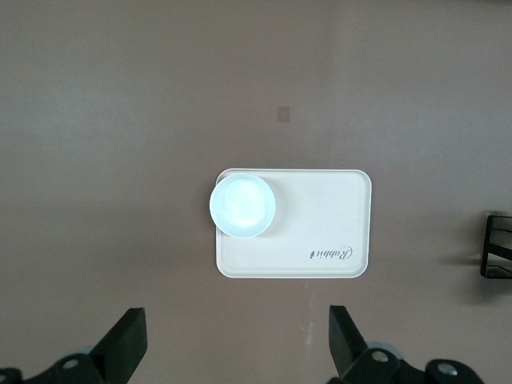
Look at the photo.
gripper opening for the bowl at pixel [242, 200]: 11.9 centimeters
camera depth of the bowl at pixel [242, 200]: 59.6 centimeters
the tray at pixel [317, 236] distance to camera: 62.4 centimeters
